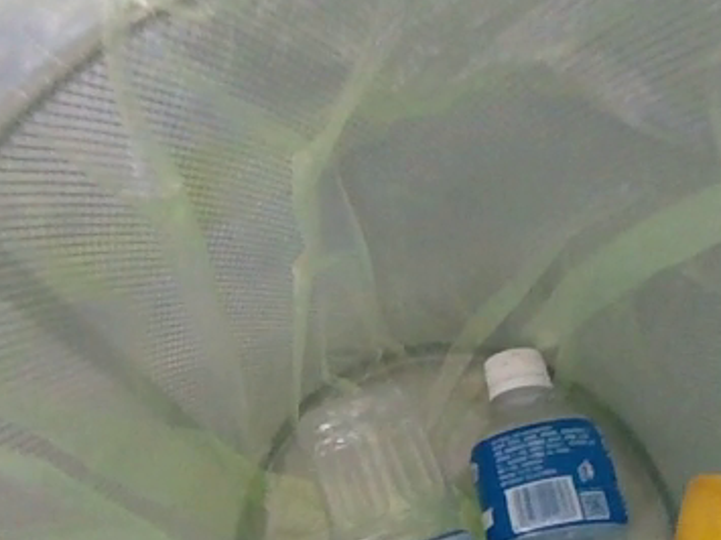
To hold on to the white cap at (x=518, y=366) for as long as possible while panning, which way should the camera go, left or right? Right
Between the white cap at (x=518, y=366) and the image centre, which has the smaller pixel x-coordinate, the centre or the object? The centre
